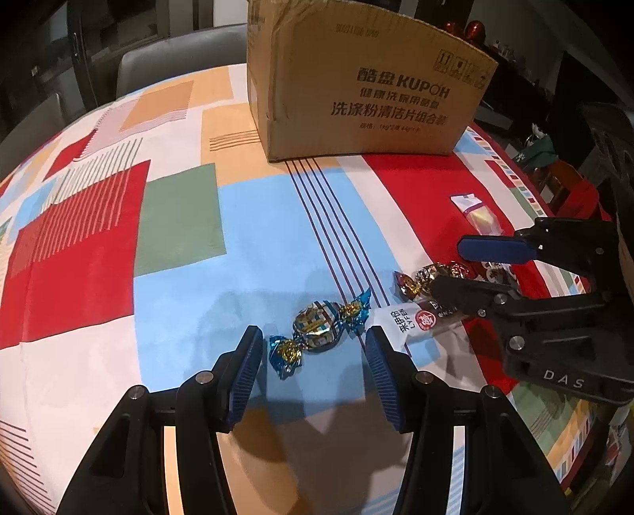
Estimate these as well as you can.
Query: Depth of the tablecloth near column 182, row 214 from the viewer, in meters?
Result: Around 0.166 meters.
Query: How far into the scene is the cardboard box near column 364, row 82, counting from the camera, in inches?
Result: Around 5.8 inches.
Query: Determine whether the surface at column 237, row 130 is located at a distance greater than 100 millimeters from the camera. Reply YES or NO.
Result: YES.
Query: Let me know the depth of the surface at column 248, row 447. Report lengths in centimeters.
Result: Around 10.1 centimeters.
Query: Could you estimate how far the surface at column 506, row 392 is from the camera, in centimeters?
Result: Around 12.6 centimeters.
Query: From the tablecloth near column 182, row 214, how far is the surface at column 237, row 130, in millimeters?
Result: Around 128 millimeters.
